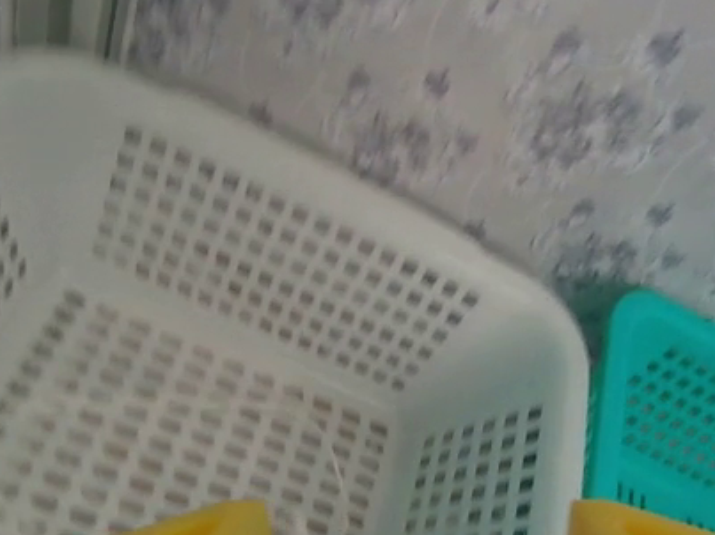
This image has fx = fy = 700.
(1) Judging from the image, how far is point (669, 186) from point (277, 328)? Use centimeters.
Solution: About 19.2 centimeters.
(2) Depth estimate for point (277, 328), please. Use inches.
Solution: It's about 13.5 inches away.
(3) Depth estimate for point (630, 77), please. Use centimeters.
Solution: Point (630, 77) sits about 25.3 centimeters away.
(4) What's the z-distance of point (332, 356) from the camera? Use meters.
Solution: Its depth is about 0.350 meters.
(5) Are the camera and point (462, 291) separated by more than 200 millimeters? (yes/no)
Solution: Yes
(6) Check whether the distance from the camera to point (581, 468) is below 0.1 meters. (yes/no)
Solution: No
